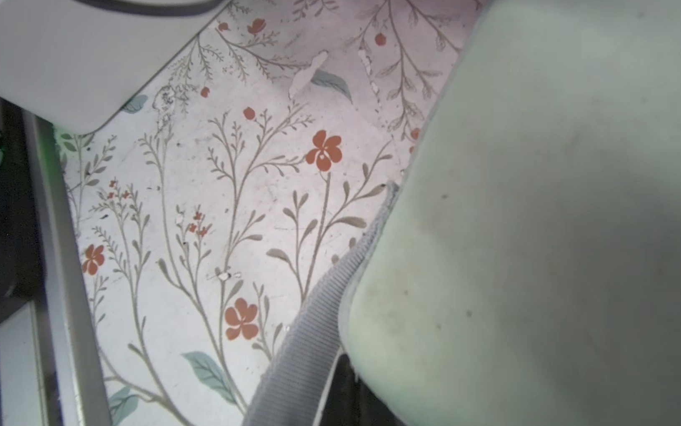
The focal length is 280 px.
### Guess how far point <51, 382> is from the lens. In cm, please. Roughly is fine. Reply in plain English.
Point <51, 382> appears at a camera distance of 14 centimetres.

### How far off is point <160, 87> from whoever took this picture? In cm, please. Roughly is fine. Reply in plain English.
Point <160, 87> has a depth from the camera of 18 centimetres.

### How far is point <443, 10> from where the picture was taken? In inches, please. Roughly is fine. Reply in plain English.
Along the camera's viewing axis, point <443, 10> is 6 inches out.

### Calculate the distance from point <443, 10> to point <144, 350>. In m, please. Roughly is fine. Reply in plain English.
The actual distance between point <443, 10> and point <144, 350> is close to 0.21 metres.

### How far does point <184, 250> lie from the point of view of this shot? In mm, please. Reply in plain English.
Measured from the camera, point <184, 250> is 138 millimetres away.

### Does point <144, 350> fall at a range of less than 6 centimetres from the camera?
no

